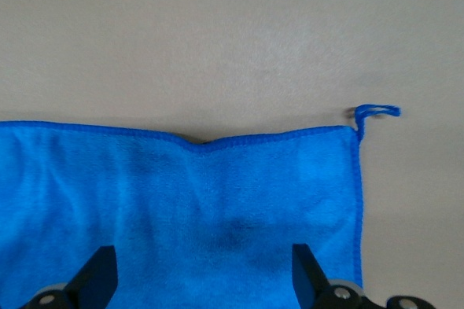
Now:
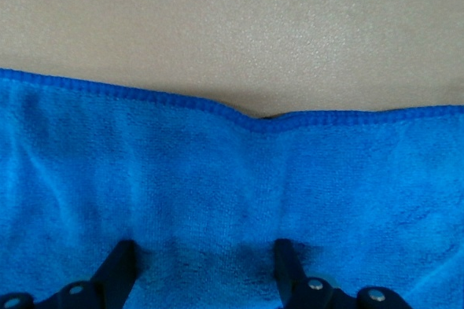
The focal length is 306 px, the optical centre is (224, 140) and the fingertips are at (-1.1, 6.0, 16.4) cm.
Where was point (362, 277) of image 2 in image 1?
[282, 247]
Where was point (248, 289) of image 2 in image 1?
[202, 261]
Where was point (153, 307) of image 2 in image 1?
[139, 276]
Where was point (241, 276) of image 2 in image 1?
[196, 251]
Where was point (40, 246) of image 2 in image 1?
[60, 238]
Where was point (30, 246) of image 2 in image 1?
[54, 238]
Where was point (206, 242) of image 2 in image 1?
[172, 229]
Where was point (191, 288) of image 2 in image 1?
[165, 263]
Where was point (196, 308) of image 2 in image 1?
[169, 277]
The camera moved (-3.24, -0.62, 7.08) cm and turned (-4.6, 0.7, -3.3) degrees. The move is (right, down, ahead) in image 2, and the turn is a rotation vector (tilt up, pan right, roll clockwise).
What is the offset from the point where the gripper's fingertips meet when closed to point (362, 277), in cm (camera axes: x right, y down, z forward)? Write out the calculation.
In image 1: (282, 247)
Lens distortion: small
Corrected for the turn = (282, 247) rotated by (4.6, -0.7, 3.3) degrees = (271, 223)
Parallax in x = 271 - 362 = -91 px
Pixels from centre = 271 - 224 = 47 px
Depth = (focal length * move right - pixels from centre * move ahead) / parallax = (306 * (-3.24) - 47 * 7.08) / (-91) = (-991.44 - 332.76) / (-91) = -1324.2 / (-91) = 14.6 cm
Right of the camera = (x - centre x) * depth / focal length = (362 - 224) * 14.6 / 306 = 6.6 cm
Down from the camera = (y - centre y) * depth / focal length = (277 - 140) * 14.6 / 306 = 6.5 cm
Offset = (right, down, depth) - fingertips = (6.6, 6.5, 14.6) - (-1.1, 6.0, 16.4) = (7.7, 0.5, -1.8) cm
Between the fingers? no
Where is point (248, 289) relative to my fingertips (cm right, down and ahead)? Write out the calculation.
In image 1: (202, 261)
Lens distortion: small
Corrected for the turn = (202, 261) rotated by (4.6, -0.7, 3.3) degrees = (193, 232)
Parallax in y = 232 - 289 = -57 px
Pixels from centre = 232 - 140 = 92 px
Depth = (focal length * move down - pixels from centre * move ahead) / parallax = (306 * (-0.62) - 92 * 7.08) / (-57) = (-189.72 - 651.36) / (-57) = -841.08 / (-57) = 14.8 cm
Right of the camera = (x - centre x) * depth / focal length = (248 - 224) * 14.8 / 306 = 1.2 cm
Down from the camera = (y - centre y) * depth / focal length = (289 - 140) * 14.8 / 306 = 7.2 cm
Offset = (right, down, depth) - fingertips = (1.2, 7.2, 14.8) - (-1.1, 6.0, 16.4) = (2.3, 1.2, -1.6) cm
Between the fingers? maybe
